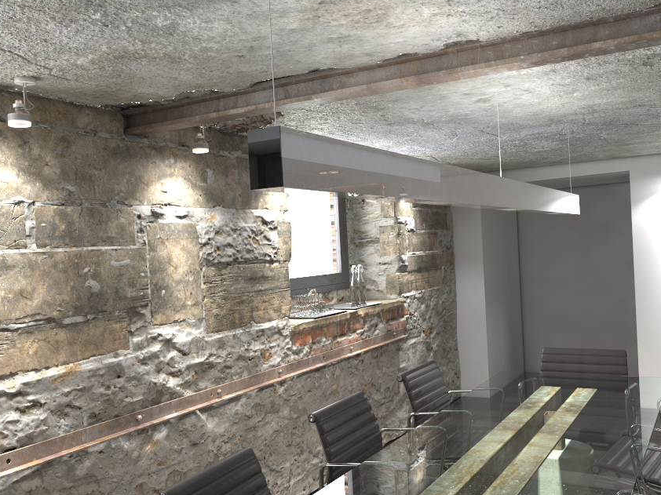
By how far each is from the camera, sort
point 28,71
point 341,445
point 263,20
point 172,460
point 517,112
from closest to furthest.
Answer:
point 263,20, point 28,71, point 341,445, point 172,460, point 517,112

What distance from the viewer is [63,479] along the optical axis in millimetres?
2634

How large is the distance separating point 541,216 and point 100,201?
583 centimetres

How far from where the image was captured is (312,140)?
4.53 ft

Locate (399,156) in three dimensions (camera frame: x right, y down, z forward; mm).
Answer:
(174, -229, 1766)

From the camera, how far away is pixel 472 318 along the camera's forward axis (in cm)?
671

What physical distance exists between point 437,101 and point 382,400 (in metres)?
2.68

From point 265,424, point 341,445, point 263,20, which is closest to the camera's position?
point 263,20

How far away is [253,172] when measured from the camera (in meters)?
1.31

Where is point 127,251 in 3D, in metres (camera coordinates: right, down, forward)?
(-0.88, 0.02, 2.99)

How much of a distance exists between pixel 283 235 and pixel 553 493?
89.9 inches

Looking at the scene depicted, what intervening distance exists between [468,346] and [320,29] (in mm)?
5131

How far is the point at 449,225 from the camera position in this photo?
21.9 feet

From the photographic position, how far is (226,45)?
2.14 m

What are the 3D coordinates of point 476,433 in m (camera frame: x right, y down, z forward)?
(0.60, 0.77, 2.90)

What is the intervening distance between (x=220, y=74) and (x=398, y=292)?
3387 millimetres

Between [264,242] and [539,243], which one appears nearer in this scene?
[264,242]

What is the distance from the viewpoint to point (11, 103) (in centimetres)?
252

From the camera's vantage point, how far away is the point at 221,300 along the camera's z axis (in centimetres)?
356

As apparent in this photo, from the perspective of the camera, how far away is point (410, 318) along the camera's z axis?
5.75 meters

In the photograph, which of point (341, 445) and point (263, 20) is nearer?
point (263, 20)

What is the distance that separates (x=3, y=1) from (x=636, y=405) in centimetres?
302

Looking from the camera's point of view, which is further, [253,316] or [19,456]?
[253,316]
